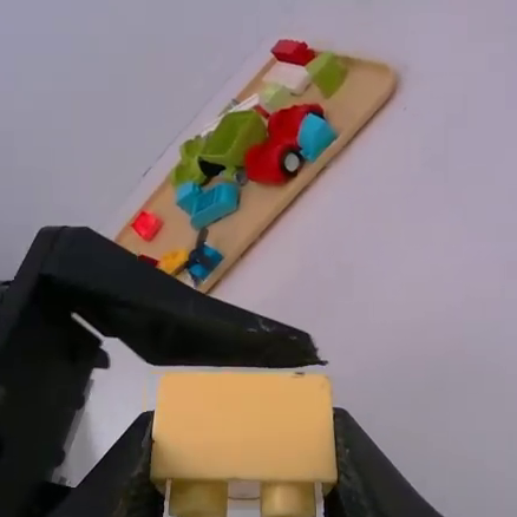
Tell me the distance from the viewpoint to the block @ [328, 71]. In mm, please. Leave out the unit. 489
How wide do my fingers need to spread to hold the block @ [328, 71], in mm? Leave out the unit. 40
